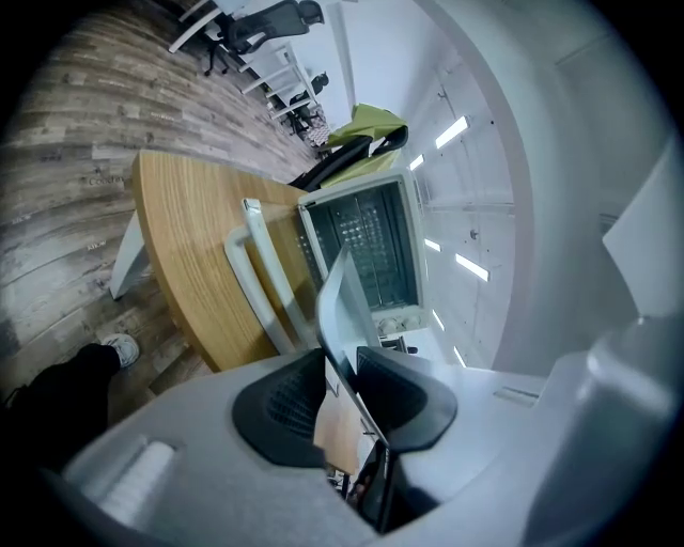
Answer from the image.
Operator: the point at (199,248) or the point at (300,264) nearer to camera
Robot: the point at (199,248)
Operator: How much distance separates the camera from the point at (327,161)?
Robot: 509 mm
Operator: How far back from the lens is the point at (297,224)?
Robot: 386 mm
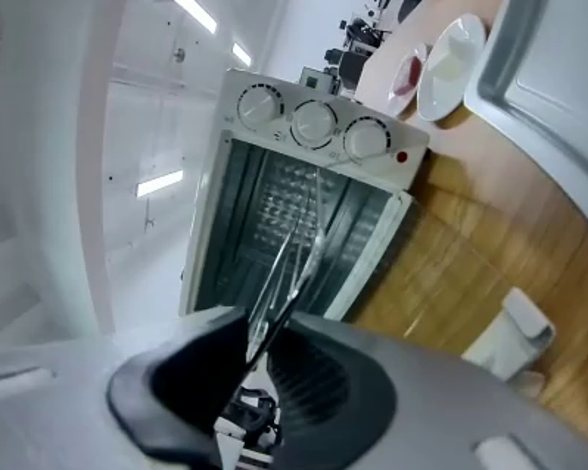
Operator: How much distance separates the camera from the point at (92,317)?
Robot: 1614 mm
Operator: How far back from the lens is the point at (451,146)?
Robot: 226 mm
